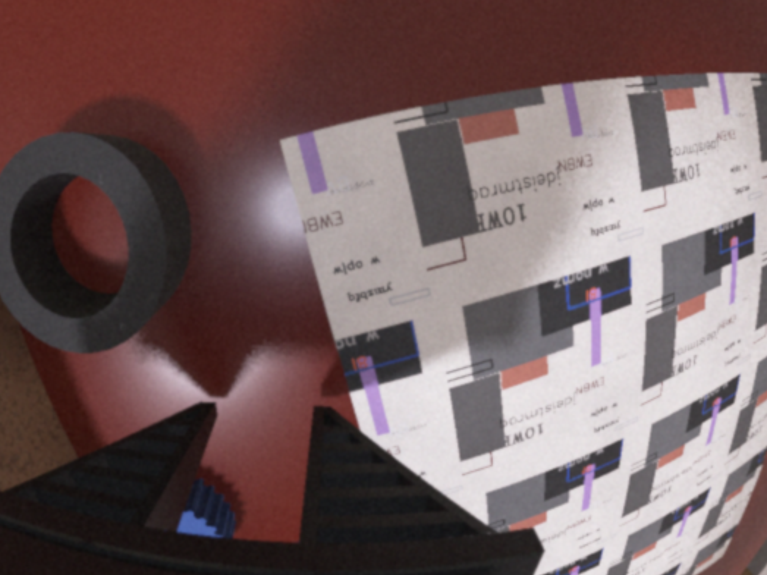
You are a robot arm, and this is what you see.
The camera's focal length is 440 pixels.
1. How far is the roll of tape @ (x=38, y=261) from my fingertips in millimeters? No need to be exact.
69
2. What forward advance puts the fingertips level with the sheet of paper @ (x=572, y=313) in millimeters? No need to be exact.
10
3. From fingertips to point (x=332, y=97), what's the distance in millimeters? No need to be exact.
79
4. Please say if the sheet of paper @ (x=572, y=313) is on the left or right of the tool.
right
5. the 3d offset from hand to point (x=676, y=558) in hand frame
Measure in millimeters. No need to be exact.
right 212; down 137; forward 18
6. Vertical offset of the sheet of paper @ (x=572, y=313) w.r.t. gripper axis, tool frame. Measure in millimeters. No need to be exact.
up 22
